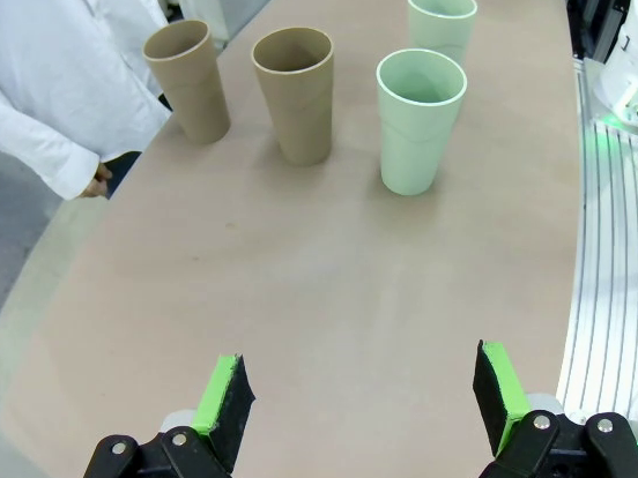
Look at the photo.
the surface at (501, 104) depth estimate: 56.9 centimetres
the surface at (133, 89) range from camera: 66.4 centimetres
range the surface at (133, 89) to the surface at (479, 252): 62.2 centimetres
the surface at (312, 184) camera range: 51.8 centimetres
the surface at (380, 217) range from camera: 48.9 centimetres
